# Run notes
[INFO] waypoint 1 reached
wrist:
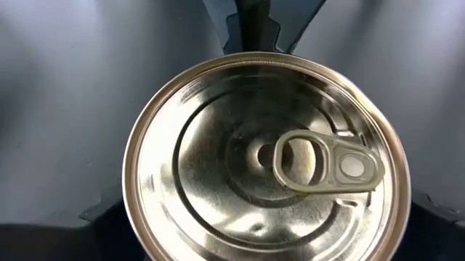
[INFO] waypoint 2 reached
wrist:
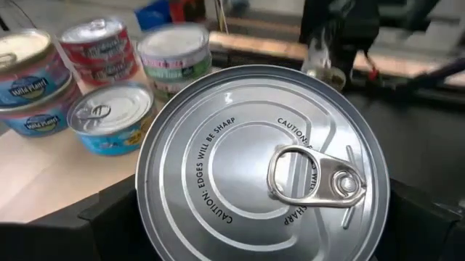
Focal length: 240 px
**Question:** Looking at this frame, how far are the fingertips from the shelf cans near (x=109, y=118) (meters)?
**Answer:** 0.175 m

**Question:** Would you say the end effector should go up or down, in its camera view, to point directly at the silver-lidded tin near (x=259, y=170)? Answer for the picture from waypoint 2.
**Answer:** up

